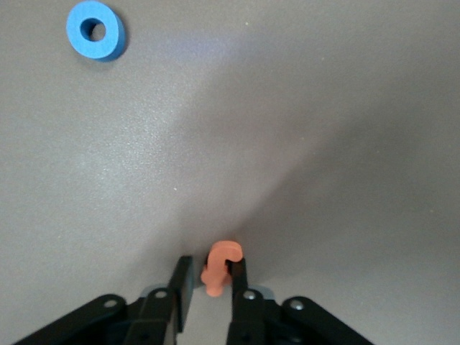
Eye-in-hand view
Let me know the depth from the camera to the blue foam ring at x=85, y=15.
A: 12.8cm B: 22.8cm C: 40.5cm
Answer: A
